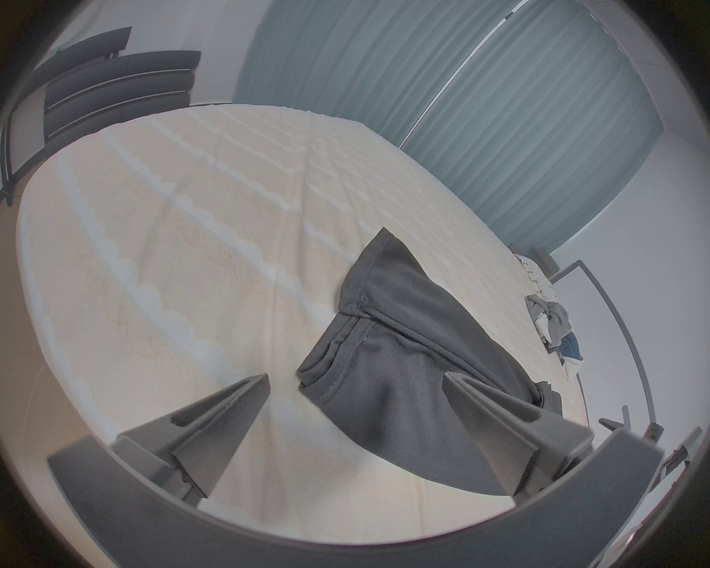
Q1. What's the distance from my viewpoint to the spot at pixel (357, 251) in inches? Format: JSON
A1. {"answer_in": 8.4}

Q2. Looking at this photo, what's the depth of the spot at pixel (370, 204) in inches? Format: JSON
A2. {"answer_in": 11.8}

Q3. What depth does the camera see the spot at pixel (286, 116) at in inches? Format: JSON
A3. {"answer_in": 15.8}

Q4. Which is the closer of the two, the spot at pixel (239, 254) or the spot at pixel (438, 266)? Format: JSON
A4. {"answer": "spot at pixel (239, 254)"}

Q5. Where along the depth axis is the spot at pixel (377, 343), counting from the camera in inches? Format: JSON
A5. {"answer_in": 5.6}

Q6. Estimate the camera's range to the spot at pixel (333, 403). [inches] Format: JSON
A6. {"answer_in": 4.3}

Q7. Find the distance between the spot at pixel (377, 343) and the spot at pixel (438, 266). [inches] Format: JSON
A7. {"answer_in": 8.4}

